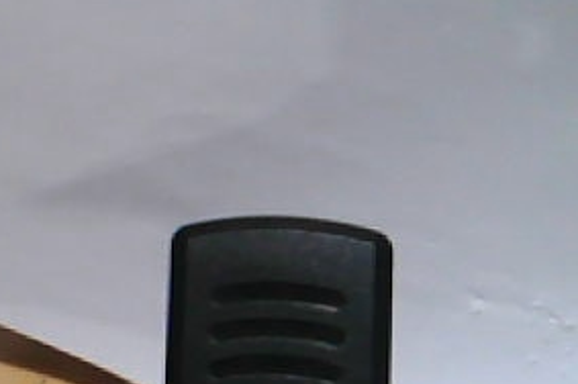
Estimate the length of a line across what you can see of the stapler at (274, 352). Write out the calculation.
True size ≈ 2.9 cm
Edge pixels: (166, 349), (389, 357)
Size in the image = sqrt((389 - 166)^2 + (357 - 349)^2) = 223 px
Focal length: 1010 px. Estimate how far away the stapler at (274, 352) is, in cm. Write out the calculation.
Depth = focal length * true size / size in the image = 1010 * 2.9 / 223 = 13.1 cm
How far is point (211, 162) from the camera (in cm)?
24.3
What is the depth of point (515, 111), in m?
0.256
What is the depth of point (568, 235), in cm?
24.2
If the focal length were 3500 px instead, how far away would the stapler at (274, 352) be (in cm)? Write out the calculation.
Depth = focal length * true size / size in the image = 3500 * 2.9 / 223 = 45.5 cm
